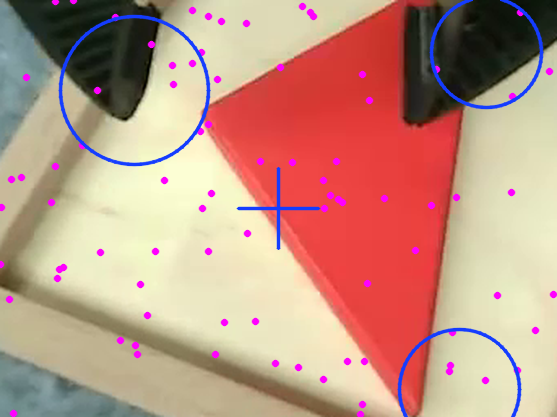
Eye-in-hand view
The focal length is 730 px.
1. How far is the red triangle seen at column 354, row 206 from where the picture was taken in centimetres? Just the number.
13.2
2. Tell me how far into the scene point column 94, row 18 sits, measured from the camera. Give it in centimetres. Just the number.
10.1
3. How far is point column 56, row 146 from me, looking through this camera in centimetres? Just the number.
14.2
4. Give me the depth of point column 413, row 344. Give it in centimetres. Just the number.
12.2
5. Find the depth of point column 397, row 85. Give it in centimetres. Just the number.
14.1
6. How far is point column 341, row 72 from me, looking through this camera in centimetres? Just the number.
14.2
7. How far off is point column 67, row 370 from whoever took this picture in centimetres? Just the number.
12.7
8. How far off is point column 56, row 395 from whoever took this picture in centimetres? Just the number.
13.4
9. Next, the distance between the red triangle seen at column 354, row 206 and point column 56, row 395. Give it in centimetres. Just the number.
6.3
